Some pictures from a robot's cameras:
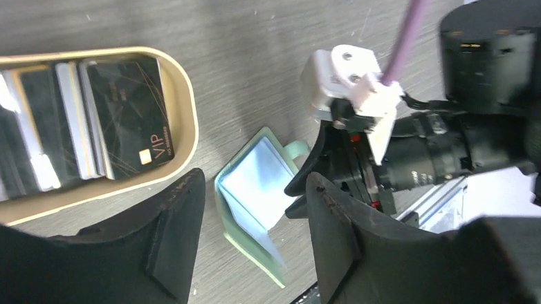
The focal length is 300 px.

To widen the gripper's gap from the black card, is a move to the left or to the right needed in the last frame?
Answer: right
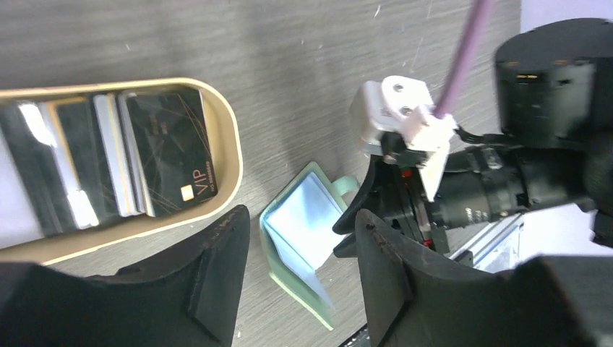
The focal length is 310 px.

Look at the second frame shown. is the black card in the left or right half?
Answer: left
